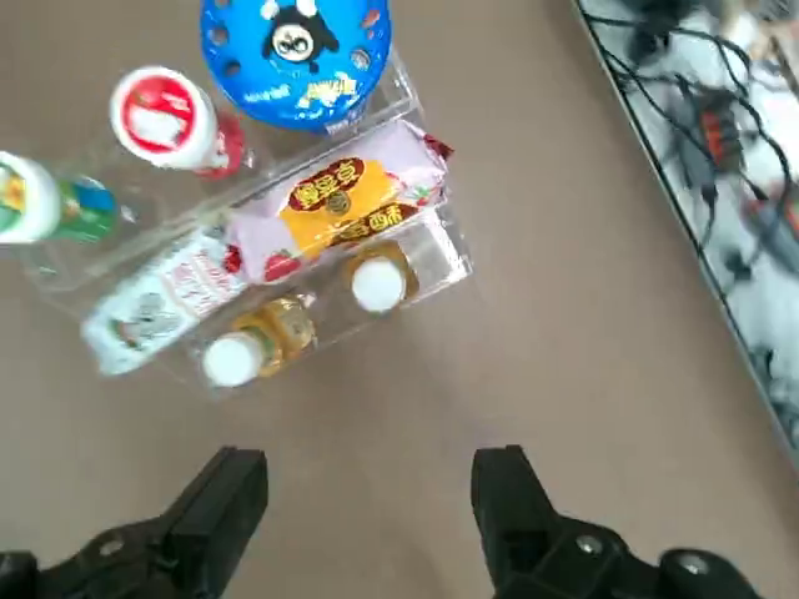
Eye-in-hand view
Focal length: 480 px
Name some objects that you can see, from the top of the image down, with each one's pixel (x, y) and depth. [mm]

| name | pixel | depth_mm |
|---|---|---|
| blue round container | [313, 65] | 253 |
| bottle with white cap | [159, 115] | 286 |
| purple snack package | [371, 185] | 344 |
| clear plastic tray | [159, 206] | 511 |
| bottle with white cap | [35, 206] | 301 |
| clear plastic tray | [432, 242] | 522 |
| bottle with white cap | [381, 277] | 365 |
| white snack packet | [147, 312] | 362 |
| bottle with white cap | [261, 342] | 400 |

